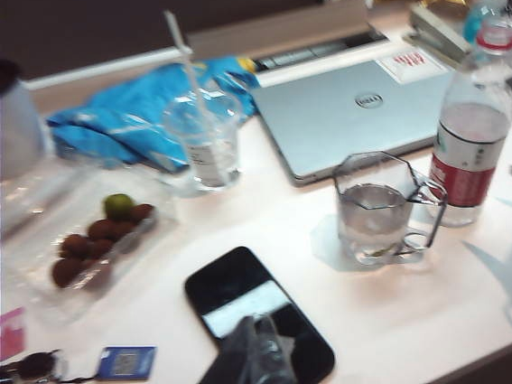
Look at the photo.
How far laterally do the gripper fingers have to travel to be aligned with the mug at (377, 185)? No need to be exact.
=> Looks like 92 mm to the right.
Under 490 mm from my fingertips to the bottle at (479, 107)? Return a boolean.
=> True
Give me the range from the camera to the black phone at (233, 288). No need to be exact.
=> The camera is 419 mm from the black phone at (233, 288).
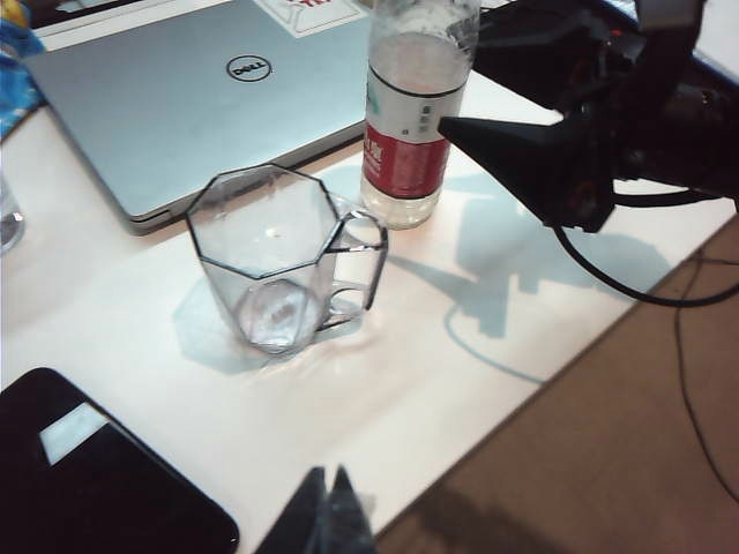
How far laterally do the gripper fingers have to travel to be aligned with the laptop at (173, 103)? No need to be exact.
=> Looks like 168 mm to the left.
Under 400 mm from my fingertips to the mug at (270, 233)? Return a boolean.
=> True
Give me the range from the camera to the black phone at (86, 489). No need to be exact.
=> The camera is 278 mm from the black phone at (86, 489).
